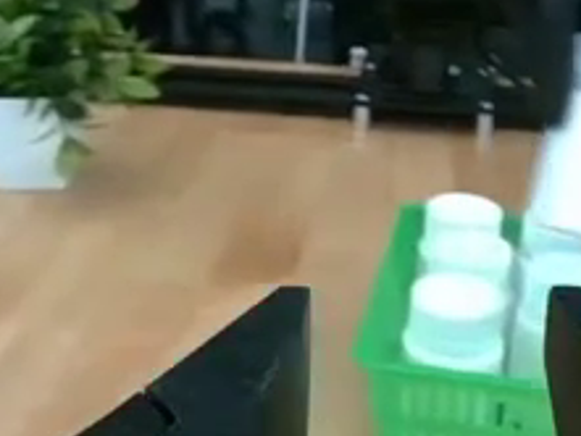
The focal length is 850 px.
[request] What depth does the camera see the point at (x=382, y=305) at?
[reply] 35.7 cm
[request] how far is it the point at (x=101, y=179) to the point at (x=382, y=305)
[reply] 32.5 cm
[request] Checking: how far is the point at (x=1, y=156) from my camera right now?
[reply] 58.1 cm
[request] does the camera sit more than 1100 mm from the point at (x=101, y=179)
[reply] no
